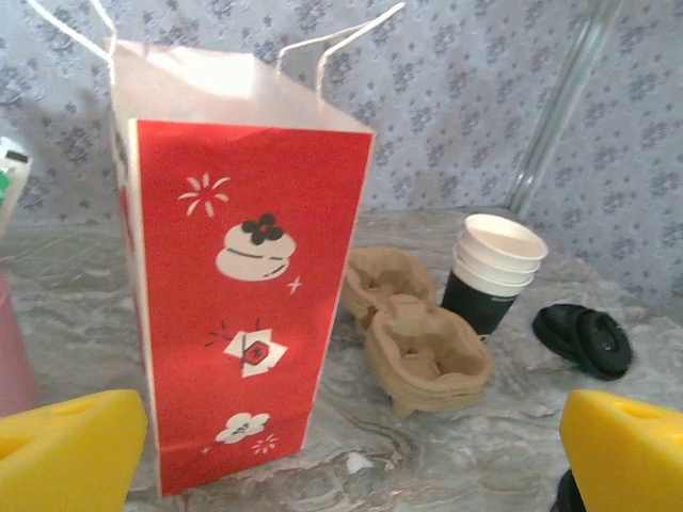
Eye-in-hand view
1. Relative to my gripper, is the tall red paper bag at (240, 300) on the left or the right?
left
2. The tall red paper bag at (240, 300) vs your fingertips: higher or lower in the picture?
higher
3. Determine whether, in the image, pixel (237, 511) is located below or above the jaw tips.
below
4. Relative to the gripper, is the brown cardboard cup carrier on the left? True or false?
false
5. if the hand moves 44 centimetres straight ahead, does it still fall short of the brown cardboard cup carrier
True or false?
false
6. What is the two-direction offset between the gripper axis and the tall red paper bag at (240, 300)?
6.1 centimetres left / 4.9 centimetres down
